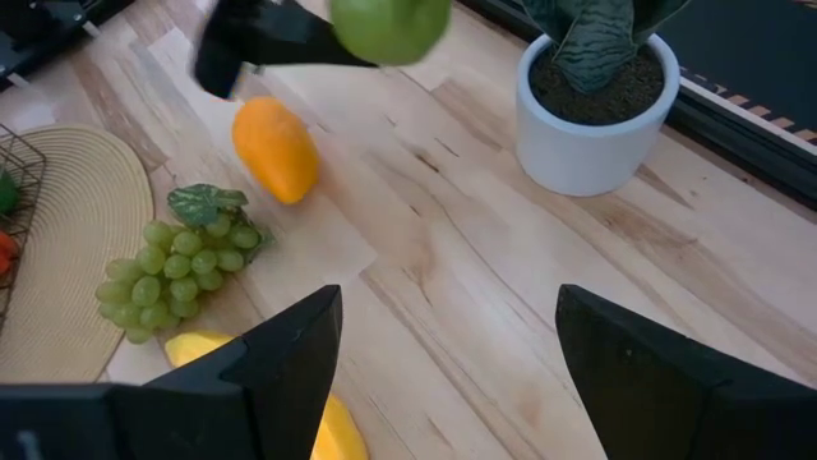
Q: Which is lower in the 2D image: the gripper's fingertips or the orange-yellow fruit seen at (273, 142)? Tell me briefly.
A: In the 2D image, the gripper's fingertips appear lower than the orange-yellow fruit seen at (273, 142).
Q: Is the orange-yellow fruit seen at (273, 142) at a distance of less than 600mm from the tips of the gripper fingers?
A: yes
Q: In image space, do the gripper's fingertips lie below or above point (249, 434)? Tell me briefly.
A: The gripper's fingertips appear above point (249, 434) in the shot.
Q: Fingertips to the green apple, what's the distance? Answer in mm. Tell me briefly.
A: The green apple is located 145mm from the end effector's fingertips.
